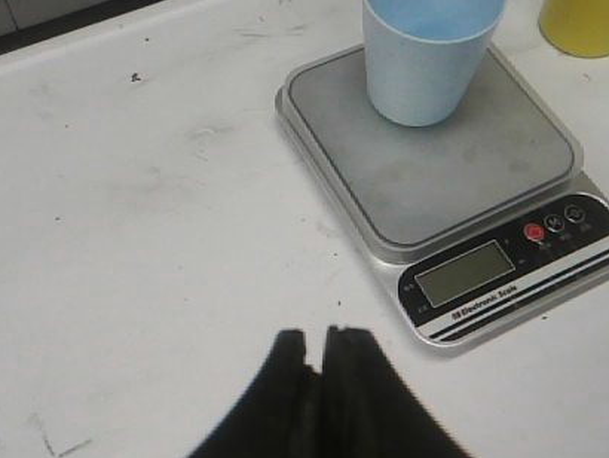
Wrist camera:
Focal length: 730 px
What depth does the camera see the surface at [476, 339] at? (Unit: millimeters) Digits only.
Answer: 403
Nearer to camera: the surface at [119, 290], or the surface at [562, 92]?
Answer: surface at [119, 290]
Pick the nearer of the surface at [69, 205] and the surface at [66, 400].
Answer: surface at [66, 400]
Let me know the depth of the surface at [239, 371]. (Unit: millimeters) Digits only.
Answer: 395
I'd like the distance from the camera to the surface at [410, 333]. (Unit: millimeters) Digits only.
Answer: 405
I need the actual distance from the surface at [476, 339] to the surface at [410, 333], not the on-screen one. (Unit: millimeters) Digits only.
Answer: 36
